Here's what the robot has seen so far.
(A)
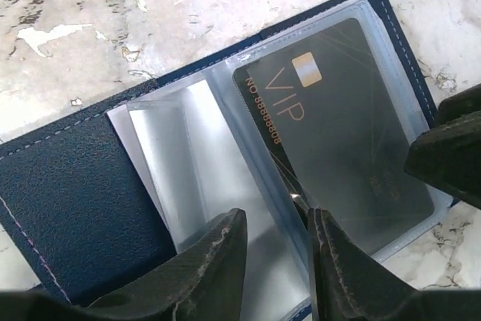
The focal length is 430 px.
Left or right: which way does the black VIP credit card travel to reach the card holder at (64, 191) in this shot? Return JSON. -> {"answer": "left"}
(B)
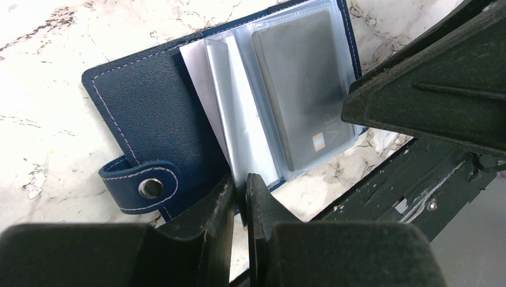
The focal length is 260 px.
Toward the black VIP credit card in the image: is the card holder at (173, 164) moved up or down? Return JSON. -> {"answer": "up"}
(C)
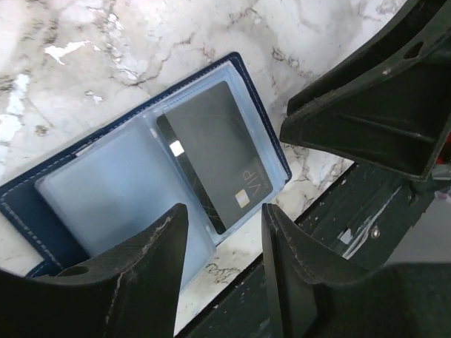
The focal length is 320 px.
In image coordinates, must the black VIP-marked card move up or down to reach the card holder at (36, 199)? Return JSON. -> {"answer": "down"}
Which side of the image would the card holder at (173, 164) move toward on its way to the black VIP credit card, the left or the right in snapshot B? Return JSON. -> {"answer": "right"}
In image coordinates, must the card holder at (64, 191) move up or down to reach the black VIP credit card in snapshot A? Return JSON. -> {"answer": "up"}
